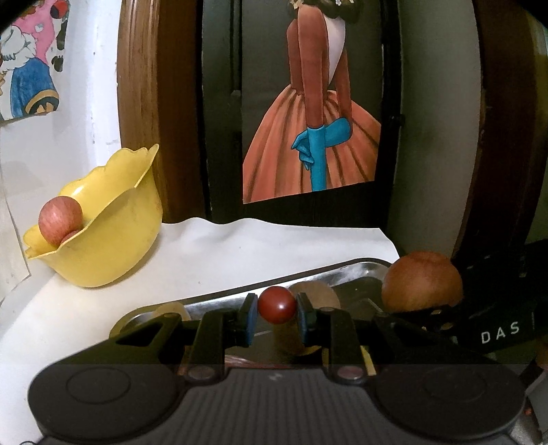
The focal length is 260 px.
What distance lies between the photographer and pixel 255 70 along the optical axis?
1.863 feet

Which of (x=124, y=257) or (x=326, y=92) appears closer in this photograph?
(x=124, y=257)

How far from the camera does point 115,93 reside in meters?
0.328

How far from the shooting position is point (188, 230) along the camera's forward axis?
1.263 ft

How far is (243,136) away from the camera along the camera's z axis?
2.097ft

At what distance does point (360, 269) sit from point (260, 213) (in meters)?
0.530

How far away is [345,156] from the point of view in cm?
86.0

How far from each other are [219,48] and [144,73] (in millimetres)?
278

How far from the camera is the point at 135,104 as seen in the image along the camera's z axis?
0.340 m

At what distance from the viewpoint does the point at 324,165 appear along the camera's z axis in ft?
2.707

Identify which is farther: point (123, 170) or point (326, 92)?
point (326, 92)

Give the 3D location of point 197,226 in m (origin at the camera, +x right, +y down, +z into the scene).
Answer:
(-0.126, -0.017, 0.396)

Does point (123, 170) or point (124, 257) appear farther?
point (123, 170)

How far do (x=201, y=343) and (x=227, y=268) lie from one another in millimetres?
233

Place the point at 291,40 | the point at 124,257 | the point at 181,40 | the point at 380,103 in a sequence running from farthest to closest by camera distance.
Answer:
the point at 380,103 → the point at 291,40 → the point at 181,40 → the point at 124,257

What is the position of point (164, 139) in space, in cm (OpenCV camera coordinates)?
(-19.8, -17.4, 39.5)

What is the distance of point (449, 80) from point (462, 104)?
143 mm

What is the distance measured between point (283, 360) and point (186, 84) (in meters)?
0.554

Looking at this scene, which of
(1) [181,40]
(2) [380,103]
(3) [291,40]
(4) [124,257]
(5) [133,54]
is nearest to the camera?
(4) [124,257]

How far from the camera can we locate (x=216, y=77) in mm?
529

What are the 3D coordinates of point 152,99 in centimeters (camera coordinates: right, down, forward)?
(-20.7, -23.2, 34.2)

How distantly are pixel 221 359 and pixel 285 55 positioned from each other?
0.760 m

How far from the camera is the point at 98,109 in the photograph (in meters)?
0.334
